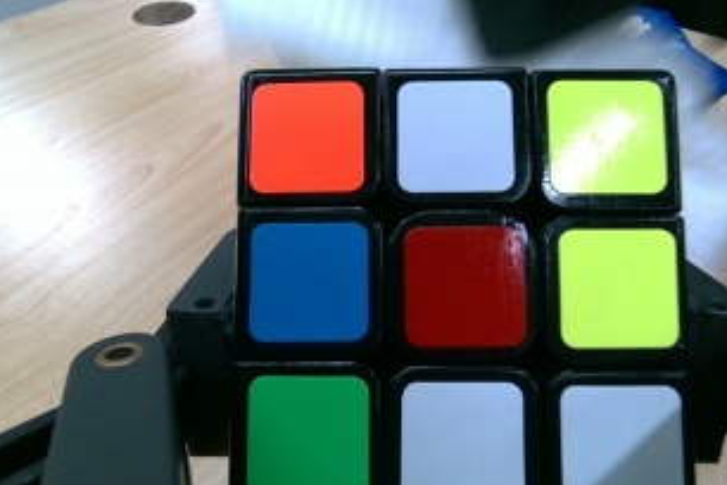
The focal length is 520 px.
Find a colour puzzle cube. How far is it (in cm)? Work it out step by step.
Location: (462, 348)
Edges: (236, 295), (685, 295)
Apparent size = 685 - 236 = 449 px
Physical size ≈ 6.1 cm
Distance = focal length · physical size / apparent size = 520 · 6.1 / 449 = 7.1 cm
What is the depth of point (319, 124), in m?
0.072
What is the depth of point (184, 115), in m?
0.315
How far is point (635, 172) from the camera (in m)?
0.070
